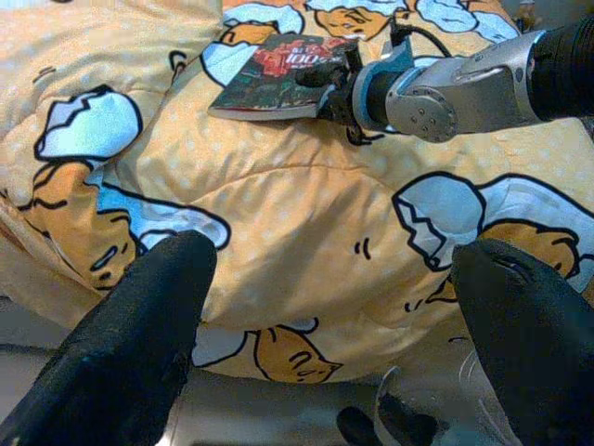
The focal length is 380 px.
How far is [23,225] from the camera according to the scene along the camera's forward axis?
1.263ft

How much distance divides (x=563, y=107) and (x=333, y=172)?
0.228 metres

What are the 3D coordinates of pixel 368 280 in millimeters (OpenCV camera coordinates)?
(75, 64, 437)

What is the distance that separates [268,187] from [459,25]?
475 mm

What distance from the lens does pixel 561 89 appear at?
0.220m

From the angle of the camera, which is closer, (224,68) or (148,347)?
(148,347)

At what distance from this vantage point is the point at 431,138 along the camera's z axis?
31.5 centimetres

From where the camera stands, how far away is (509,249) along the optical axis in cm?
8.7

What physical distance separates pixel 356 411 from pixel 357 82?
708 millimetres

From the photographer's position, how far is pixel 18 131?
37.8 centimetres

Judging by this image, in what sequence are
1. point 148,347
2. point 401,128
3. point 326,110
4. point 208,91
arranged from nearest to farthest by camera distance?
point 148,347 < point 401,128 < point 326,110 < point 208,91

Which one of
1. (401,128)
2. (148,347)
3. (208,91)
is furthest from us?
(208,91)

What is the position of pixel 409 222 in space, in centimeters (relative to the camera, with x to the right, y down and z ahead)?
(11.9, -0.2, 42.2)

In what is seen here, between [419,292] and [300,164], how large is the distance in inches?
8.40

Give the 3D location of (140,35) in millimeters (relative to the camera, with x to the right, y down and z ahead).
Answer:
(-196, -227, 446)

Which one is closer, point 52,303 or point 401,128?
point 401,128

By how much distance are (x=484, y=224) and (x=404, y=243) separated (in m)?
0.094

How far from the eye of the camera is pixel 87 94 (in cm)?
39.5

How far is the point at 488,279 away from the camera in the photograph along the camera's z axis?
0.281 feet

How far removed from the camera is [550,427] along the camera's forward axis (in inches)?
2.52

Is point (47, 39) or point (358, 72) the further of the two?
point (47, 39)

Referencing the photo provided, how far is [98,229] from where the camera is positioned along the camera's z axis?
357mm

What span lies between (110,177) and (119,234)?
0.076m
